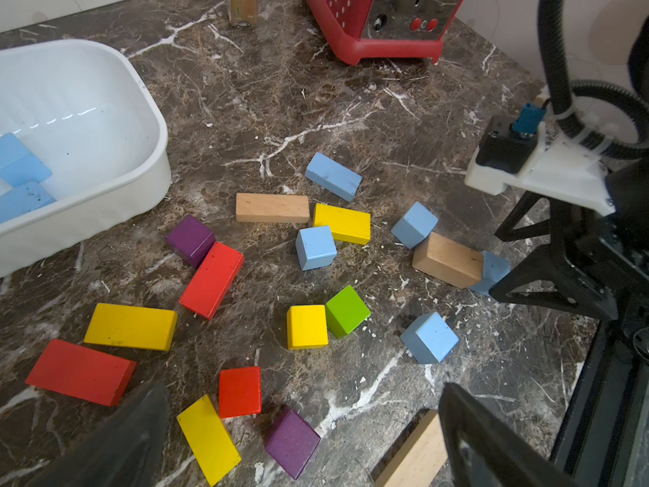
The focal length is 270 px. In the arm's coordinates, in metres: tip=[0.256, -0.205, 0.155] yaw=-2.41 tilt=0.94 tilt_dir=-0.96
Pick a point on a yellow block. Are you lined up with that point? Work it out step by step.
Yellow block: pixel (207, 439)
Where the gripper would land if it went straight down: (276, 391)
Gap right in the image ≈ -0.049 m
Gap up in the image ≈ -0.029 m
Image right, in the arm's axes = (cos(yaw), sin(yaw)) = (cos(-2.41), sin(-2.41)) = (-0.744, -0.668)
Image up, in the arm's axes = (-sin(yaw), cos(yaw)) = (0.668, -0.744)
Move = gap right * image right + gap up * image up = -0.049 * (-0.744, -0.668) + (-0.029) * (0.668, -0.744) = (0.017, 0.054) m
Target = tip + move = (0.256, -0.205) + (0.017, 0.054) = (0.273, -0.151) m
Length of the move = sqrt(0.017^2 + 0.054^2) = 0.057 m
Lined up (within 0.02 m)? 0.057 >= 0.02, so no
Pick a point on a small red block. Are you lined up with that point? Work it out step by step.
Small red block: pixel (239, 389)
Where the gripper would land if it went straight down: (276, 391)
Gap right in the image ≈ -0.028 m
Gap up in the image ≈ 0.001 m
Image right, in the arm's axes = (cos(yaw), sin(yaw)) = (cos(-2.41), sin(-2.41)) = (-0.744, -0.668)
Image up, in the arm's axes = (-sin(yaw), cos(yaw)) = (0.668, -0.744)
Move = gap right * image right + gap up * image up = -0.028 * (-0.744, -0.668) + 0.001 * (0.668, -0.744) = (0.021, 0.018) m
Target = tip + move = (0.256, -0.205) + (0.021, 0.018) = (0.277, -0.187) m
Length of the move = sqrt(0.021^2 + 0.018^2) = 0.028 m
Lined up (within 0.02 m)? 0.028 >= 0.02, so no
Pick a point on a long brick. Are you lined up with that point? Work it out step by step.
Long brick: pixel (332, 177)
Where the gripper would land if it went straight down: (276, 391)
Gap right in the image ≈ 0.053 m
Gap up in the image ≈ 0.200 m
Image right, in the arm's axes = (cos(yaw), sin(yaw)) = (cos(-2.41), sin(-2.41)) = (-0.744, -0.668)
Image up, in the arm's axes = (-sin(yaw), cos(yaw)) = (0.668, -0.744)
Move = gap right * image right + gap up * image up = 0.053 * (-0.744, -0.668) + 0.200 * (0.668, -0.744) = (0.094, -0.184) m
Target = tip + move = (0.256, -0.205) + (0.094, -0.184) = (0.350, -0.389) m
Length of the move = sqrt(0.094^2 + (-0.184)^2) = 0.207 m
Lined up (within 0.02 m)? 0.207 >= 0.02, so no
